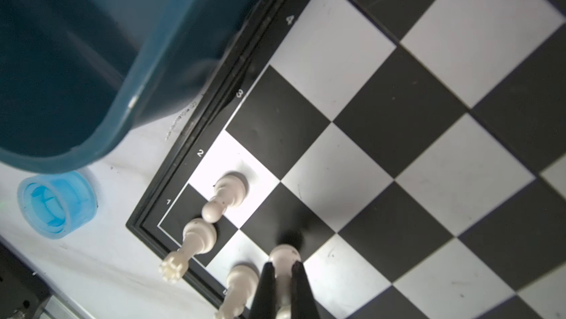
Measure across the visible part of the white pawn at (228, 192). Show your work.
Real size: about 2.3 cm
Opposite edges: (212, 222), (237, 176)
Size in pixels = sqrt((237 - 212)^2 + (222 - 176)^2) = 52 px
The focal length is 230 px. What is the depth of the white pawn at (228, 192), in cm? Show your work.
Depth = focal length * real size / size in pixels = 230 * 2.3 / 52 = 10.2 cm
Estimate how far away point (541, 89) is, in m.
0.08
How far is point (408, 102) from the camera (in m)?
0.09
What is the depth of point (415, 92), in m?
0.09
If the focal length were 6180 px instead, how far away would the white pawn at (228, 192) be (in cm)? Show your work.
Depth = focal length * real size / size in pixels = 6180 * 2.3 / 52 = 273.3 cm
